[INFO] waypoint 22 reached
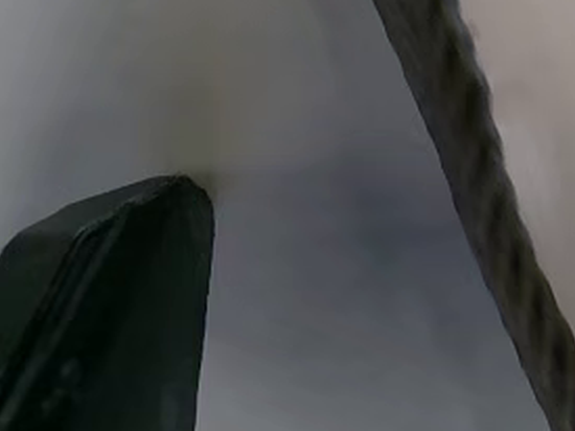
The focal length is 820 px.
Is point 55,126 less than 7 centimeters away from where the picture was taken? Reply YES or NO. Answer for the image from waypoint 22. NO.
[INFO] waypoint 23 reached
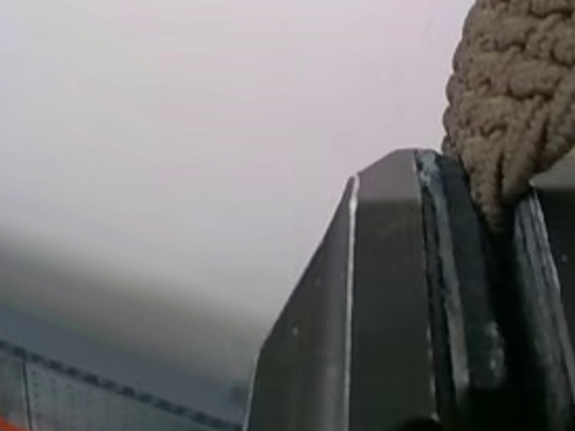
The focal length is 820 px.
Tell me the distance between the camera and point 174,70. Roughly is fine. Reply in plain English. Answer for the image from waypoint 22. The camera sees point 174,70 at a depth of 9 centimeters.
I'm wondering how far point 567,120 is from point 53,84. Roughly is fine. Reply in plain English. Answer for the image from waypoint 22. Measured point to point, point 53,84 and point 567,120 are 6 centimeters apart.
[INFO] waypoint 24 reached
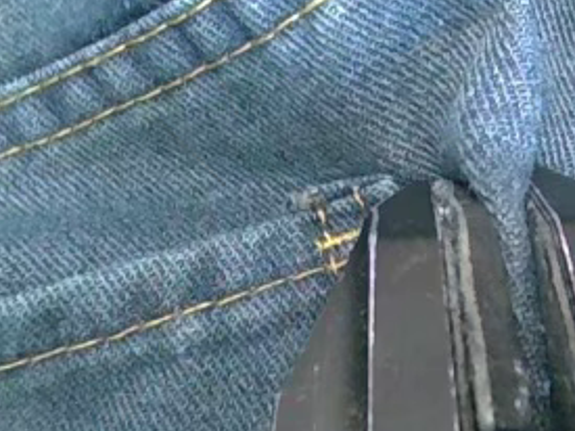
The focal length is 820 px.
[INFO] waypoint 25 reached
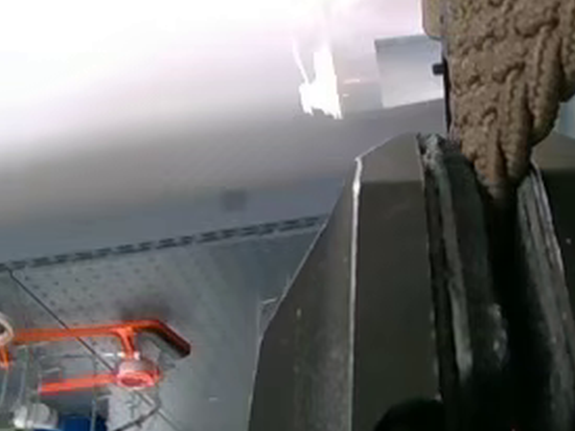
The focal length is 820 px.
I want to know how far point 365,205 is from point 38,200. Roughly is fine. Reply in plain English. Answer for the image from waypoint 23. The distance from point 365,205 to point 38,200 is 103 centimeters.
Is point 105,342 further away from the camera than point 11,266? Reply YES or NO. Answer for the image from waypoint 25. YES.
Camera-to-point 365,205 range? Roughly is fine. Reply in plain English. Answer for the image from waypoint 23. Seen from the camera, point 365,205 lies at a depth of 8 centimeters.
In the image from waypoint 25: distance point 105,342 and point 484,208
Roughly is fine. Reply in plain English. Going straight from point 105,342 to point 484,208 covers 120 centimeters.
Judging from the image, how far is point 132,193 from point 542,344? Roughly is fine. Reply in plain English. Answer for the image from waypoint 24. Straight-line distance, point 132,193 to point 542,344: 6 centimeters.
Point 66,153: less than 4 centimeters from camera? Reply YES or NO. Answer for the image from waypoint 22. NO.
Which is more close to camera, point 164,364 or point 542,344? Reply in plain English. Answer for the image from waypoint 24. Comparing how far point 164,364 and point 542,344 are from the camera, the nearer is point 542,344.
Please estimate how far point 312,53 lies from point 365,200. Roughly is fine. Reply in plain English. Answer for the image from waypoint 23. Measured point to point, point 312,53 and point 365,200 are 74 centimeters apart.
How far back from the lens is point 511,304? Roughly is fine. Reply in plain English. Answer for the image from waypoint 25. The scene depth at point 511,304 is 7 centimeters.
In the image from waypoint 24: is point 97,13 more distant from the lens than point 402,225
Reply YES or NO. YES.
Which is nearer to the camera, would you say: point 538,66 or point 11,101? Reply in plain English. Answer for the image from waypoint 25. Between point 538,66 and point 11,101, the one that comes first in depth is point 538,66.
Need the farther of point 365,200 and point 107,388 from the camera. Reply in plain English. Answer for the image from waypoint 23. Of the pair point 365,200 and point 107,388, the one farther out is point 107,388.
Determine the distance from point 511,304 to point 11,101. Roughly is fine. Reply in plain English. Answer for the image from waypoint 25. Measured point to point, point 511,304 and point 11,101 are 96 centimeters apart.
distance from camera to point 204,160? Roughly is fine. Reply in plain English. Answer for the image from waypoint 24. Seen from the camera, point 204,160 lies at a depth of 11 centimeters.
